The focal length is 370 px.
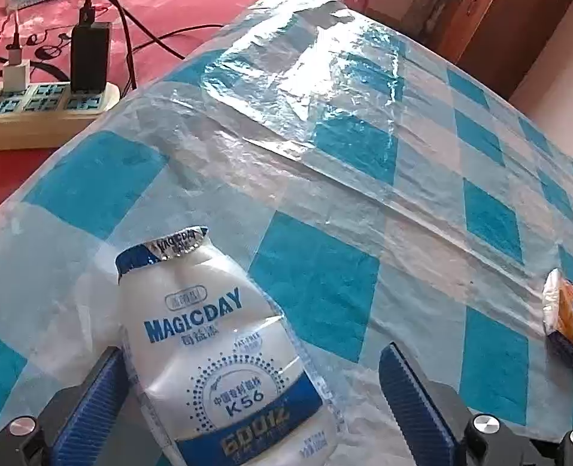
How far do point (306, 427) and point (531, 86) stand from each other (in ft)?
5.496

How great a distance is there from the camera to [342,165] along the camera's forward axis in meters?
0.205

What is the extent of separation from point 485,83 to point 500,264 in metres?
1.567

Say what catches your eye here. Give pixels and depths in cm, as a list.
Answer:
- flattened milk pouch [224,376]: 9.6 cm
- table [488,197]: 24.5 cm

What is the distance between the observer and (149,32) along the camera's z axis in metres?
0.441

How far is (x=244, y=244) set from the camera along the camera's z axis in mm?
155

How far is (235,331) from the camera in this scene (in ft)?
0.342

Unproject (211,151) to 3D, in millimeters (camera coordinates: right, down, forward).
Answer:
(-37, -41, 178)

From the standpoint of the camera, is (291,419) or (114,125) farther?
(114,125)

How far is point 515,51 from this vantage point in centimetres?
121.9

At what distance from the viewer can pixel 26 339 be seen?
0.102 metres

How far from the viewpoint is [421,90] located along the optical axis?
31.0 centimetres

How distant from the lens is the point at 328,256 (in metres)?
0.165

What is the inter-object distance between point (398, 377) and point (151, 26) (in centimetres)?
54.9

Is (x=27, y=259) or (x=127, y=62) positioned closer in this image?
(x=27, y=259)

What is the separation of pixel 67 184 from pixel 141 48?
1.161 ft

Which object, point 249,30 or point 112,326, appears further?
point 249,30

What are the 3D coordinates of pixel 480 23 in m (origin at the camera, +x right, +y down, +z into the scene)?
(0.829, -0.877, 1.200)
